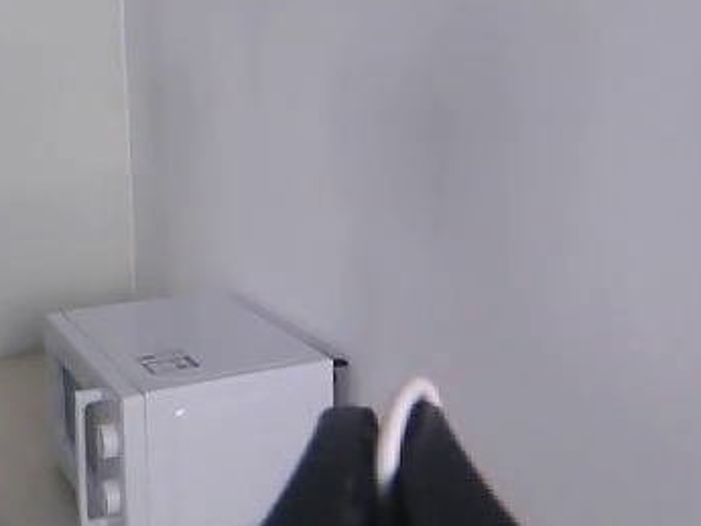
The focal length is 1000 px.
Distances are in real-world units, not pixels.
range the spot at (252,293) to the spot at (114,72) ... 0.76 meters.
est. distance the spot at (222,254) to the spot at (567,161) ... 0.97 meters.
which farther the spot at (222,254) or the spot at (533,68) ... The spot at (222,254).
real distance the spot at (484,23) to the spot at (533,68) ... 0.09 meters.
proximity winner the spot at (484,23) vs the spot at (114,72) ... The spot at (484,23).
the spot at (567,161) depth (from camera) ... 0.96 meters.
the spot at (252,293) farther than the spot at (397,254) by ... 0.43 meters.
